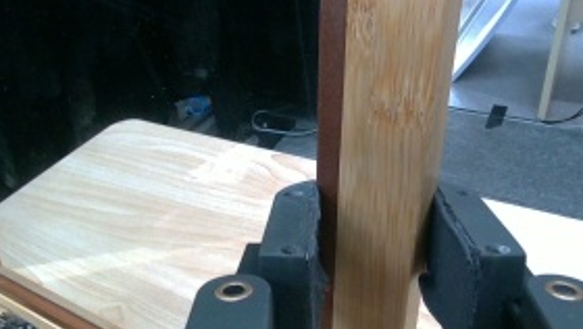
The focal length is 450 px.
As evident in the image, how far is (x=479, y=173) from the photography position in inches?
51.86

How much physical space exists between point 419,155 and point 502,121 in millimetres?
1563

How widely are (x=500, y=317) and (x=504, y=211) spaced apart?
269 millimetres

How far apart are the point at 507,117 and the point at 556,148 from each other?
220 millimetres

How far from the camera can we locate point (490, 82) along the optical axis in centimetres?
167.6

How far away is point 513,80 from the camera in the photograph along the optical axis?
5.449 feet

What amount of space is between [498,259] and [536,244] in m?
0.26

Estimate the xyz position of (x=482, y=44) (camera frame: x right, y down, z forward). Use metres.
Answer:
(0.737, -0.463, 1.710)

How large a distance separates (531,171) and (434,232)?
137.0 centimetres

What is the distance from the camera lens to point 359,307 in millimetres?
99

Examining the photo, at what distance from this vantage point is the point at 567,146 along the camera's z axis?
4.341 feet

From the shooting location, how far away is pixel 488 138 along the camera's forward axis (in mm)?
1435

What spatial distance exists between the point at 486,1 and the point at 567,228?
7.362 feet

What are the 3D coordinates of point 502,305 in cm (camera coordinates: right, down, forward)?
(3.5, 2.3, 7.0)

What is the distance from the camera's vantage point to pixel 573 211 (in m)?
1.13

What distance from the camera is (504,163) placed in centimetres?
132.7

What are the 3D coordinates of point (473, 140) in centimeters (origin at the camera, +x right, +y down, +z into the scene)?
(59.8, -7.9, 144.0)

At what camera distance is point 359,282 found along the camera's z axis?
0.317 ft
